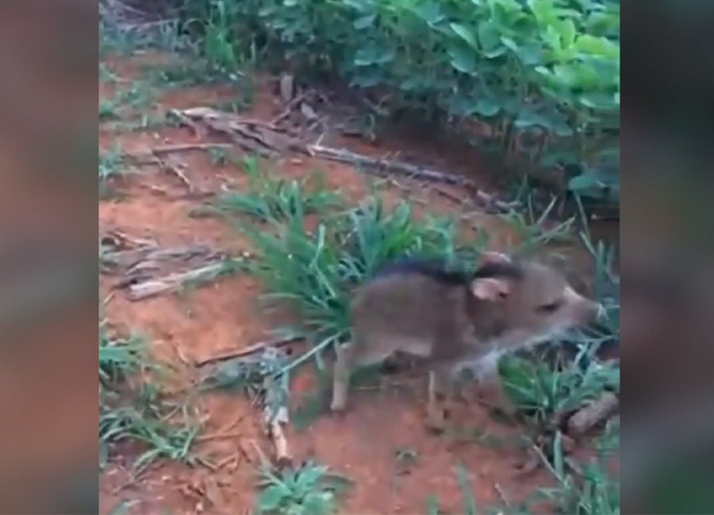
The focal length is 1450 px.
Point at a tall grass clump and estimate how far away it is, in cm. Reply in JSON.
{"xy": [343, 257], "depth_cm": 229.5}
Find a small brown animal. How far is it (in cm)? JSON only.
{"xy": [457, 319], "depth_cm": 230.3}
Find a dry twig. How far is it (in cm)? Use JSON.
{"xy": [250, 349], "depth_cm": 228.6}
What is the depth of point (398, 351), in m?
2.297
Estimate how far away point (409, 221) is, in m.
2.298
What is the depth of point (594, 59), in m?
2.288
